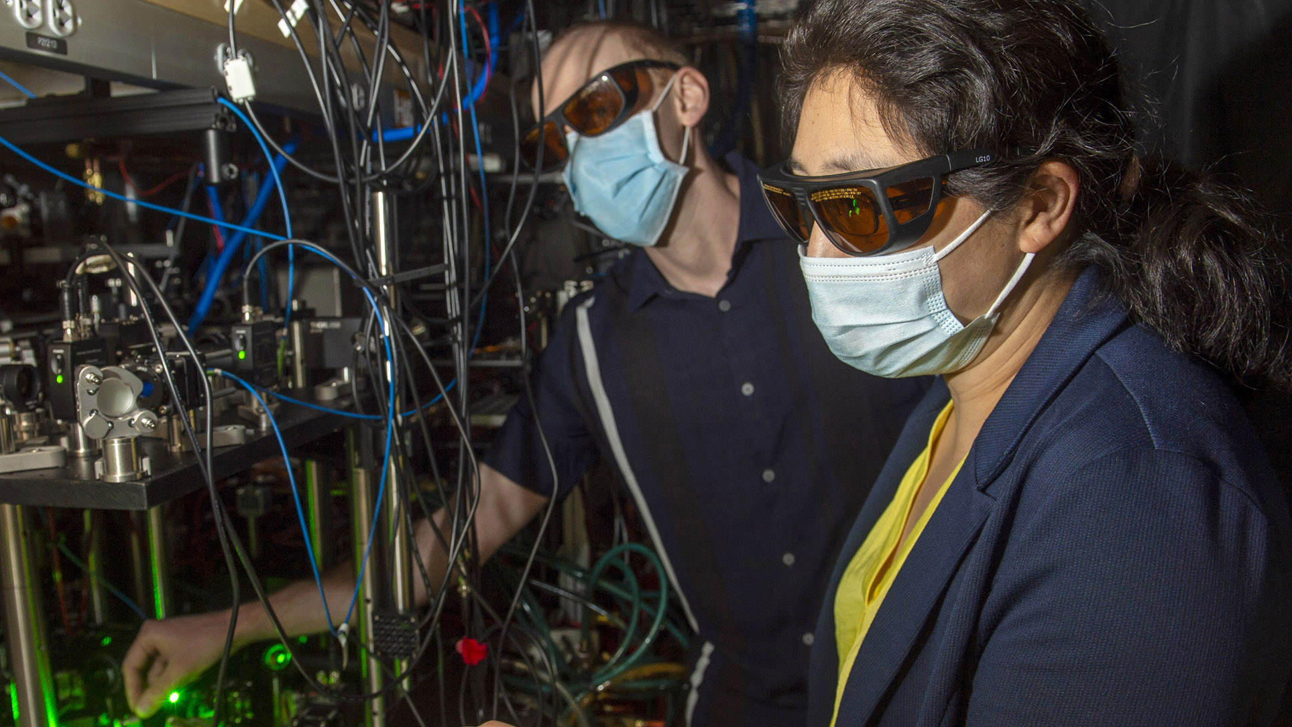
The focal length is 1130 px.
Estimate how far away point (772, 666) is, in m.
1.00
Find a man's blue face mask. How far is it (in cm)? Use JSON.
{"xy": [627, 176], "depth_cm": 100.7}
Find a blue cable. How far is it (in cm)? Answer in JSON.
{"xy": [67, 176], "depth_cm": 85.2}
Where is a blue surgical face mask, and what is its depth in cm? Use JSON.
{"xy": [896, 310], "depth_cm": 64.7}
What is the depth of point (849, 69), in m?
0.64
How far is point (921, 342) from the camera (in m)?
0.66
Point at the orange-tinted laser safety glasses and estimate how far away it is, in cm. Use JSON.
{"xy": [865, 201], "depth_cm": 62.3}
